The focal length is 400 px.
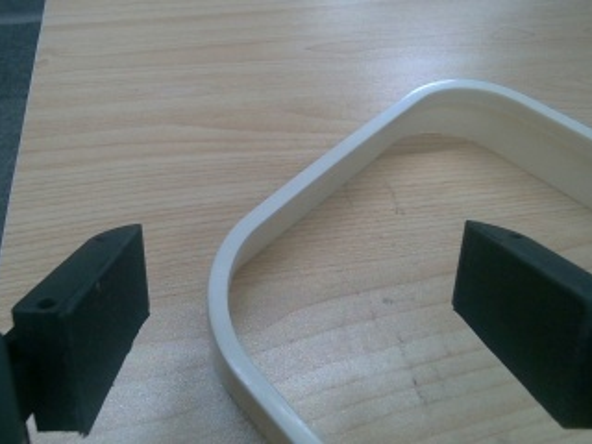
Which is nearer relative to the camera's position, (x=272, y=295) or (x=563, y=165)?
(x=272, y=295)

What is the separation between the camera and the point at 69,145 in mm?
186

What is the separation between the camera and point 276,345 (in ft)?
0.474

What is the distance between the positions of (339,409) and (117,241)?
9.4cm

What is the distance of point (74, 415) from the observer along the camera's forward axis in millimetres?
64

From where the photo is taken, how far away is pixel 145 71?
8.74 inches

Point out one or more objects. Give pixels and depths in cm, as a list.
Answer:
- cream-white loop handle [311,213]: 17.9 cm

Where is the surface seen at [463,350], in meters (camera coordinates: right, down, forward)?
(0.061, 0.047, 0.152)

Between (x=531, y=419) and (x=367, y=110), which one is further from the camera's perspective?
(x=367, y=110)

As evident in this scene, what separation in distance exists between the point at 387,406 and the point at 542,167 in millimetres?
138

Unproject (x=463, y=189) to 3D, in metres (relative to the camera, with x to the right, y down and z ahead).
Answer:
(0.078, -0.015, 0.196)

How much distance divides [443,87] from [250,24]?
138 millimetres

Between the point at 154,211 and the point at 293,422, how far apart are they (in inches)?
4.23

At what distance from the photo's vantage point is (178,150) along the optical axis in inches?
7.53

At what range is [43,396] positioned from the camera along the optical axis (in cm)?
6.2

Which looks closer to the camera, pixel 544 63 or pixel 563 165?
pixel 563 165

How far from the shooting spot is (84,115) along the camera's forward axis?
0.198 metres

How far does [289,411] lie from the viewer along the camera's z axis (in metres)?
0.103
